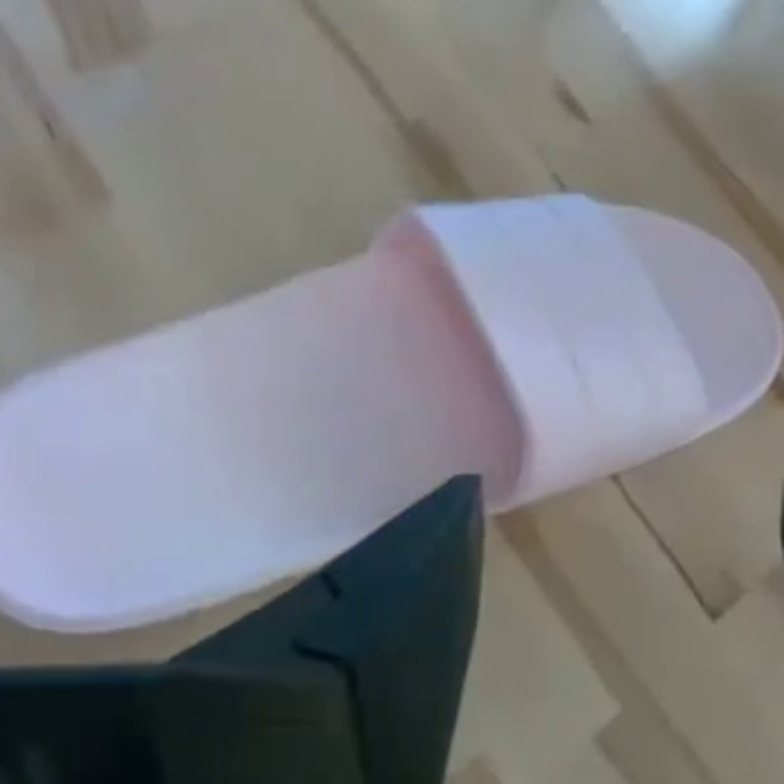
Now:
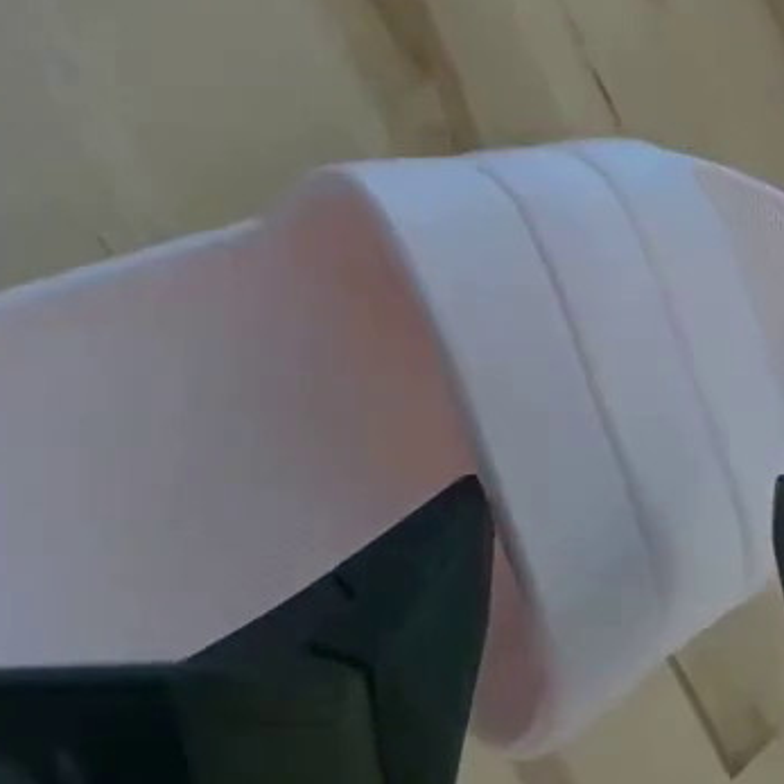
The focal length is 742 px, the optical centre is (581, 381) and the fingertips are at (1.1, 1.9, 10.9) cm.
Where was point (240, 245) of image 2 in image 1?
[353, 271]
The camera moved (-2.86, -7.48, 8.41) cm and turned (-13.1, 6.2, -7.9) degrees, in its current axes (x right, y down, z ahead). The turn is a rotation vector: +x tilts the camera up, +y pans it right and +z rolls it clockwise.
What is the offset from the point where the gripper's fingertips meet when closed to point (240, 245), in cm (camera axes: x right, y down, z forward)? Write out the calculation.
In image 1: (353, 271)
Lens distortion: small
Corrected for the turn = (353, 271) rotated by (13.1, -6.2, 7.9) degrees = (274, 39)
Parallax in y = 39 − 245 = -206 px
Pixels from centre = 39 − 381 = -342 px
Depth = (focal length × move down − pixels from centre × move ahead) ÷ parallax = (742 × (-7.48) − (-342) × 8.41) ÷ (-206) = (-5550.16 − (-2876.22)) ÷ (-206) = -2673.94 ÷ (-206) = 13.0 cm
Right of the camera = (x − centre x) × depth ÷ focal length = (240 − 581) × 13.0 ÷ 742 = -6.0 cm
Down from the camera = (y − centre y) × depth ÷ focal length = (245 − 381) × 13.0 ÷ 742 = -2.4 cm
Offset = (right, down, depth) − fingertips = (-6.0, -2.4, 13.0) − (1.1, 1.9, 10.9) = (-7.1, -4.3, 2.1) cm
If I closed now, would that point be between the fingertips? no
